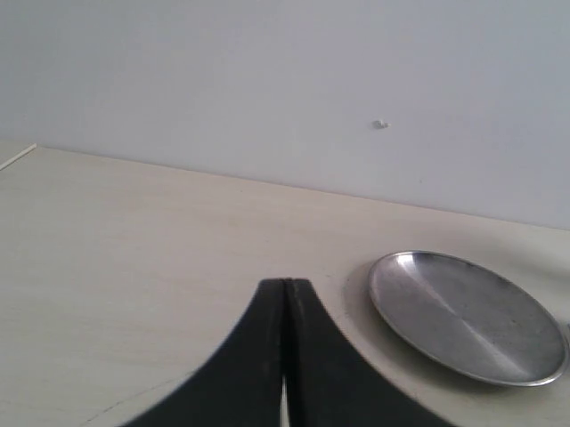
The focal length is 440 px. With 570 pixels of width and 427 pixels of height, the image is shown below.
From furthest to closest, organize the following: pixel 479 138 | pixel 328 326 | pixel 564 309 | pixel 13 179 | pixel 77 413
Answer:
pixel 479 138
pixel 13 179
pixel 564 309
pixel 77 413
pixel 328 326

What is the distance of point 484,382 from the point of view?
39.7 cm

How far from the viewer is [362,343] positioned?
0.41 metres

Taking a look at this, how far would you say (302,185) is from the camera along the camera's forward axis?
702 millimetres

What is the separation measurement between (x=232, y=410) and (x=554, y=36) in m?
0.69

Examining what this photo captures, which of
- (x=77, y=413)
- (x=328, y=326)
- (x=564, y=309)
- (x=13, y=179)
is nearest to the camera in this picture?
(x=328, y=326)

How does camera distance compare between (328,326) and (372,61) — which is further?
(372,61)

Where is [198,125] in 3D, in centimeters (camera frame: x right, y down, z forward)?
(-12.8, -10.2, 65.9)

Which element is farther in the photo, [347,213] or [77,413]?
[347,213]

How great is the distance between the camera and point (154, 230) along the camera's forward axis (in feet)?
1.72

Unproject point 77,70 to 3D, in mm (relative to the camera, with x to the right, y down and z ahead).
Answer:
(-291, -174, 626)

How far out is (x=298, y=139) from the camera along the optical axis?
665 mm

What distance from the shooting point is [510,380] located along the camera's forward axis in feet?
1.29

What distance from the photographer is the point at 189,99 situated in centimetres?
64.1

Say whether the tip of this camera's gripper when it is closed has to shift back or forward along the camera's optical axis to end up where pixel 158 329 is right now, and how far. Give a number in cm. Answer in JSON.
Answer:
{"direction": "forward", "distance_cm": 26.8}

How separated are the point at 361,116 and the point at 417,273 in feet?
0.81

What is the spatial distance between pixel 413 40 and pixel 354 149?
0.17m

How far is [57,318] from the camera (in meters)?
0.38

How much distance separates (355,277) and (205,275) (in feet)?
0.57

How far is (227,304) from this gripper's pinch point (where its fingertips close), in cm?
32.6

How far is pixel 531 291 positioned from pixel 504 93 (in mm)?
274

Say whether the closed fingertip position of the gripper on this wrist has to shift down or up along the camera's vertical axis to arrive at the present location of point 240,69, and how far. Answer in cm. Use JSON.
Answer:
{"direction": "up", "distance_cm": 20.6}

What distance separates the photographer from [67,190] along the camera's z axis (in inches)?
22.57

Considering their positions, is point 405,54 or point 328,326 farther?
point 405,54

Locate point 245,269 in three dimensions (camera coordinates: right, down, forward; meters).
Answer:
(-0.042, 0.084, 0.487)

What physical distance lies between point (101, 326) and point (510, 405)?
358 millimetres

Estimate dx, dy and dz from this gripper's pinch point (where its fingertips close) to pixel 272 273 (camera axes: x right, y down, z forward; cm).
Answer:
(-1.4, 5.7, 36.7)
